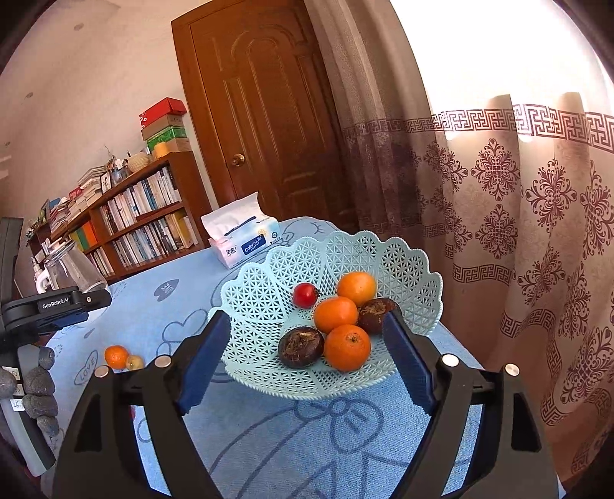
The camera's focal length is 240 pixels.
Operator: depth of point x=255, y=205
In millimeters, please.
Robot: 468 millimeters.
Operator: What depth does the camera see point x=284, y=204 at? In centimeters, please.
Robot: 130.6 centimeters.
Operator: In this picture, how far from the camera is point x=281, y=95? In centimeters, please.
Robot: 105.6 centimeters.
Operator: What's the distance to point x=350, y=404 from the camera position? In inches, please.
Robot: 5.9 inches.
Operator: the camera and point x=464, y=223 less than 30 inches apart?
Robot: Yes.
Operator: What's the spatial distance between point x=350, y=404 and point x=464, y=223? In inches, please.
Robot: 20.4 inches.
